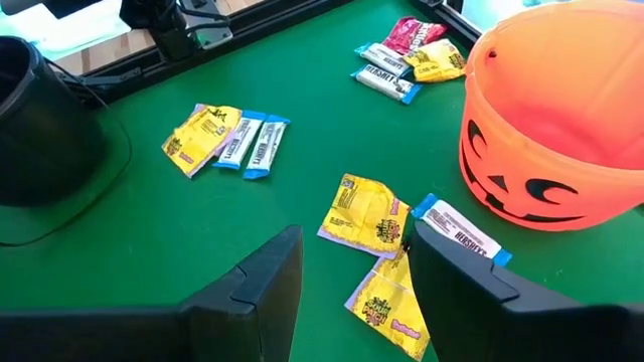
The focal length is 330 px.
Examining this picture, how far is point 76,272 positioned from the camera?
0.355 meters

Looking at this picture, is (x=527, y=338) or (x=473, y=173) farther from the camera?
(x=473, y=173)

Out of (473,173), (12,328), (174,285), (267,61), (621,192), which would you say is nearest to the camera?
(12,328)

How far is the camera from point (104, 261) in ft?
1.169

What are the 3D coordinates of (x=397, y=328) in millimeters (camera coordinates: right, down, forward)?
(58, 122, 270)

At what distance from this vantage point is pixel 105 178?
1.375 feet

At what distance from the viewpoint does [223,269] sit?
333 mm

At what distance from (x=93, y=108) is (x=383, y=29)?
460 mm

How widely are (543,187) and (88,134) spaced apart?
1.662 feet

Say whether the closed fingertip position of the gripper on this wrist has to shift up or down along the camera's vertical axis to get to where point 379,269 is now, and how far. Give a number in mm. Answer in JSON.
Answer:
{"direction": "down", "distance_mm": 64}

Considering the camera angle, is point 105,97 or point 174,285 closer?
point 174,285

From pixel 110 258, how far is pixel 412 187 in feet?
1.119

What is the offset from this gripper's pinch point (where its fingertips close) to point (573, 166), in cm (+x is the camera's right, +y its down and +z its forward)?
(13.7, -2.8, 8.6)

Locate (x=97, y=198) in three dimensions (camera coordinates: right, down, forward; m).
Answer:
(-0.290, 0.021, 0.404)

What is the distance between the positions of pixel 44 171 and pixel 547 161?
497 mm

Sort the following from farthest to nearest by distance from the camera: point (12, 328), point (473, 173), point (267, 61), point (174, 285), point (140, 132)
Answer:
1. point (267, 61)
2. point (140, 132)
3. point (174, 285)
4. point (473, 173)
5. point (12, 328)

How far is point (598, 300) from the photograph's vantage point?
10.70 inches

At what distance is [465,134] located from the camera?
285 millimetres

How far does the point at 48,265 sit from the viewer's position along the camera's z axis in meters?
0.364

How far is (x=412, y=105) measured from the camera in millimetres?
410

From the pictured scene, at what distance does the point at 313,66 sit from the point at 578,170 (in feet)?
1.203

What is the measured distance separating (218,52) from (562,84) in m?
0.465

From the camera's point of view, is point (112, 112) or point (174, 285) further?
point (112, 112)

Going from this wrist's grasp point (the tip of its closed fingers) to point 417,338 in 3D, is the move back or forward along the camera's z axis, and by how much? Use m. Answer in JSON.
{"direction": "forward", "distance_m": 0.154}

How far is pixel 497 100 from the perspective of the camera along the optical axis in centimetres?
32.9

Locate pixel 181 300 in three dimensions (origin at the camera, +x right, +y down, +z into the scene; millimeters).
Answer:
(-146, 118, 323)

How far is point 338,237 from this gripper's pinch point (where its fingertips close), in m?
0.226
